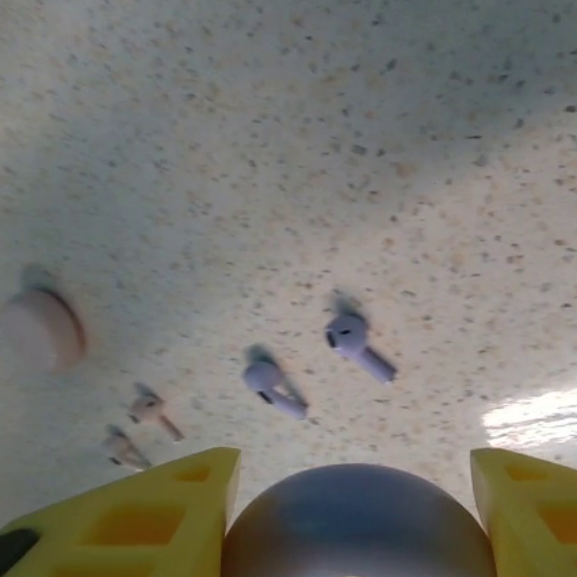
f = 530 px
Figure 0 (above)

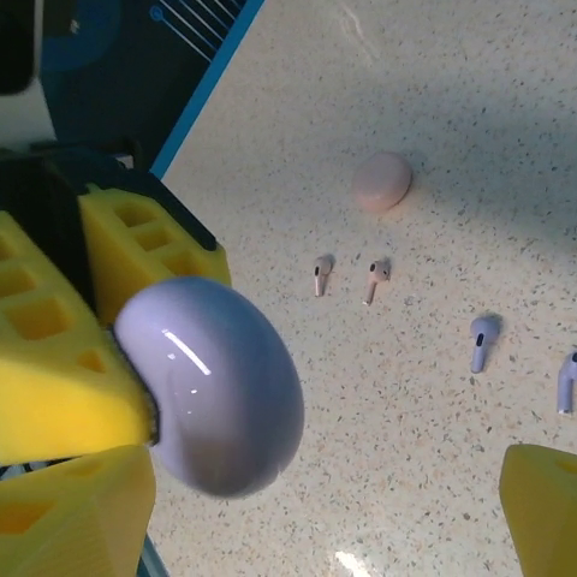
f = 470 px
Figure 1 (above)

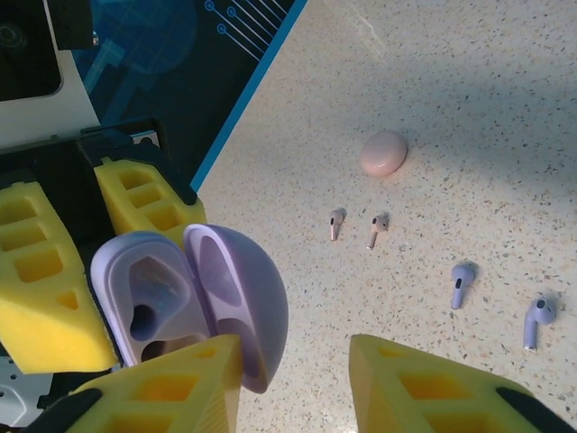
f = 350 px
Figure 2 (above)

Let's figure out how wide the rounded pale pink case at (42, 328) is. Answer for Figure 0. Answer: Somewhere near 1.6 inches.
